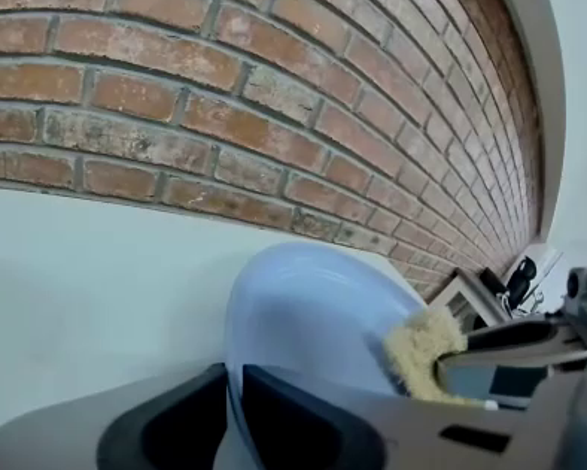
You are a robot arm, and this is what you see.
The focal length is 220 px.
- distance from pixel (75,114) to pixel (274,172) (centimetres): 29.9
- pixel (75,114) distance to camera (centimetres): 18.0
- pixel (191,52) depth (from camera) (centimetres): 21.7
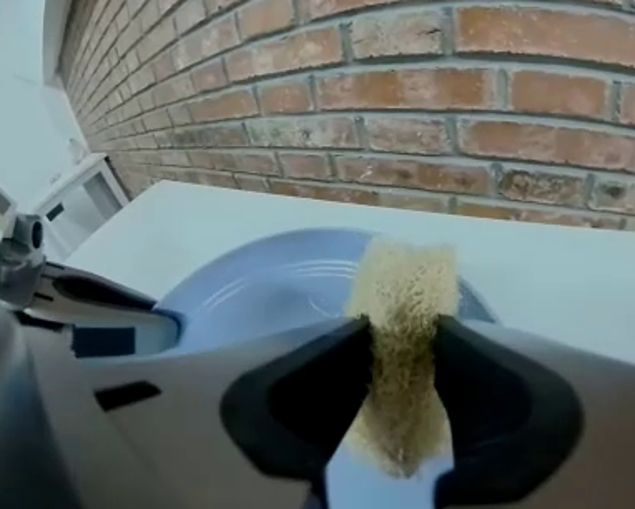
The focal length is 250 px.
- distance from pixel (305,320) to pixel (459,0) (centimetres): 31.4
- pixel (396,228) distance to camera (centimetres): 22.8
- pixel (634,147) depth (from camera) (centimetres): 11.0
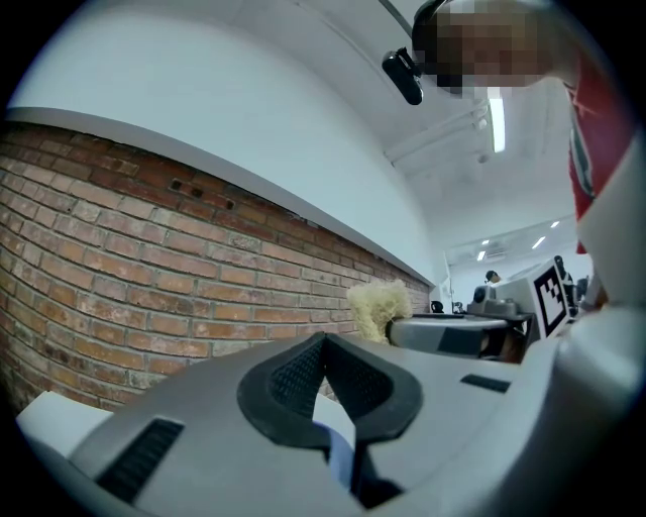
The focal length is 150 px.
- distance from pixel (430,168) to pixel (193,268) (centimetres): 317.2
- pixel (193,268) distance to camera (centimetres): 36.9
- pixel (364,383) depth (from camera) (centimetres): 6.6
